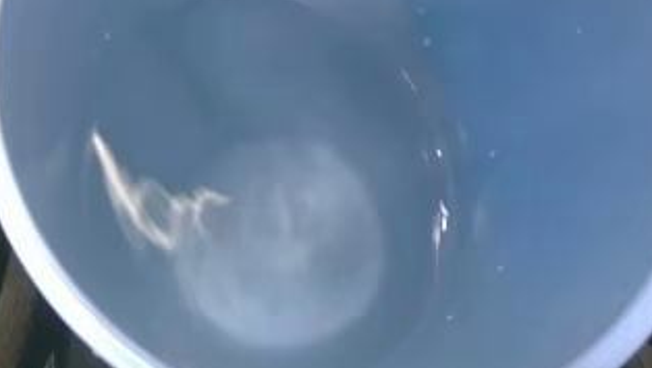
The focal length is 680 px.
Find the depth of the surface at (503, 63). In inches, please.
Around 4.5 in.
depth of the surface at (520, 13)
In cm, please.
It's about 10.7 cm away.
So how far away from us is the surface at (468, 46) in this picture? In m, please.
Estimated at 0.118 m.
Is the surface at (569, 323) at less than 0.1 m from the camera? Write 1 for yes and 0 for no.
1
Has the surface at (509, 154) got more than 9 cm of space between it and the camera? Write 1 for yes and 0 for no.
1
